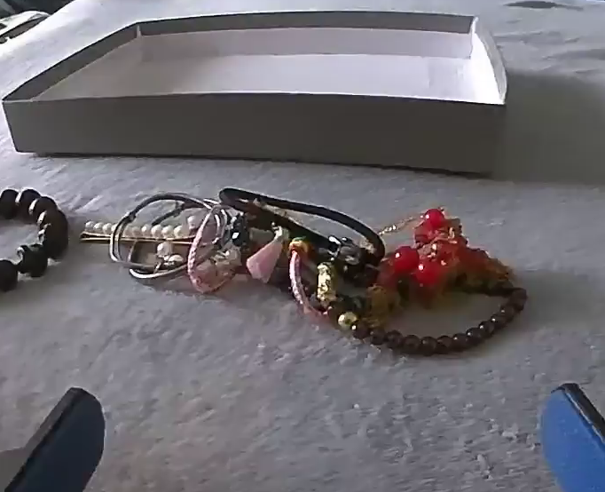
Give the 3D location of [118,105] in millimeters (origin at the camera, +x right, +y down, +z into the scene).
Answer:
(-99, -75, 274)

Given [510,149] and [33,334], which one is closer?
[33,334]

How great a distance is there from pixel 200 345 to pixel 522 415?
10.2 cm

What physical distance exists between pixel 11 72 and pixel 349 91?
0.349 m

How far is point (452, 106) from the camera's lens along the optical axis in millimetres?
238

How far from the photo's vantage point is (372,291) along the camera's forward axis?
181mm

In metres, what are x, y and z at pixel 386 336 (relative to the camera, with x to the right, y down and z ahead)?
(0.026, 0.028, 0.169)

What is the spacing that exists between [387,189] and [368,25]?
0.211 m

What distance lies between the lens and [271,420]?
148 mm

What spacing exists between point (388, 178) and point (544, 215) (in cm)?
7.6

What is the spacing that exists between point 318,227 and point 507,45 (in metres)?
0.337

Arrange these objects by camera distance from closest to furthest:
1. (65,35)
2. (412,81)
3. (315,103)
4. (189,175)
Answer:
(315,103) → (189,175) → (412,81) → (65,35)

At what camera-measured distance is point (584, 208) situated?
227 mm

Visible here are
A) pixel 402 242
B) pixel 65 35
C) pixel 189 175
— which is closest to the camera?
pixel 402 242

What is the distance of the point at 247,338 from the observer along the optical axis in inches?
6.90

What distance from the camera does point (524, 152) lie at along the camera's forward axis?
0.275 metres

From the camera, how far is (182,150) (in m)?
0.284

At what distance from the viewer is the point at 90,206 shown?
0.836 feet

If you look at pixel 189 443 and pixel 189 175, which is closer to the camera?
pixel 189 443

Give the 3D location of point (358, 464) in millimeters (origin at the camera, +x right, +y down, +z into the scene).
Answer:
(14, 57, 134)

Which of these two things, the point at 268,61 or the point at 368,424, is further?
the point at 268,61

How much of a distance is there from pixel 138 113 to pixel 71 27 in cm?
41.7

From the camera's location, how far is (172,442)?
14.3 centimetres
